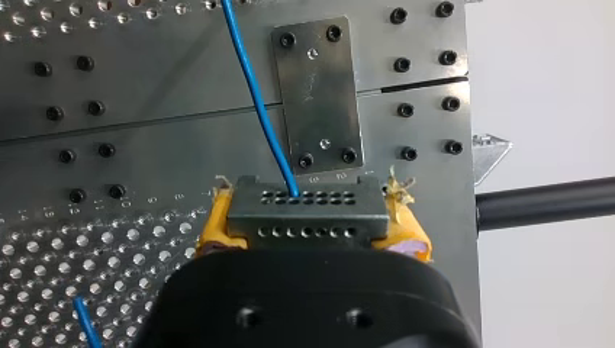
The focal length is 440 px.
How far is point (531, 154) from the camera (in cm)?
35.1
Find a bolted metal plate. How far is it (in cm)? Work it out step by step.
Pixel: (312, 61)
Opposite edges: (309, 22), (330, 170)
Span in pixels = sqrt((330 - 309)**2 + (170 - 22)**2) = 149 px
Real span ~ 9.9 cm
Depth = focal length * real span / span in pixels = 440 * 9.9 / 149 = 29.2 cm
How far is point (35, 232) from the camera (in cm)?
33.3
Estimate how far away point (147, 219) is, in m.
0.328
